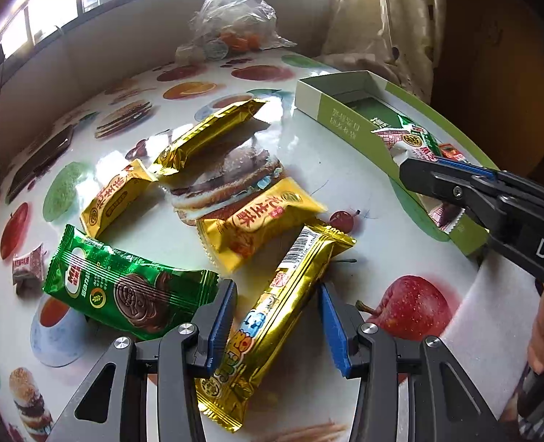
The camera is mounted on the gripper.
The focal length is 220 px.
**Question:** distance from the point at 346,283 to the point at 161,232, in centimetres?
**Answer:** Approximately 12.9cm.

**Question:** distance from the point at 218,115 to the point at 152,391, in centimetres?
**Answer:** Approximately 22.0cm.

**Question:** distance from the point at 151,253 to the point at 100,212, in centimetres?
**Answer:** Approximately 5.8cm.

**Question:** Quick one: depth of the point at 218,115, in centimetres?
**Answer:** Approximately 18.5cm.

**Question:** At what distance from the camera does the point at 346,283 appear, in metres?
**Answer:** The point at 346,283 sits about 0.130m away.

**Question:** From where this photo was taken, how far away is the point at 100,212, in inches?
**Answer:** Roughly 5.3in from the viewpoint.

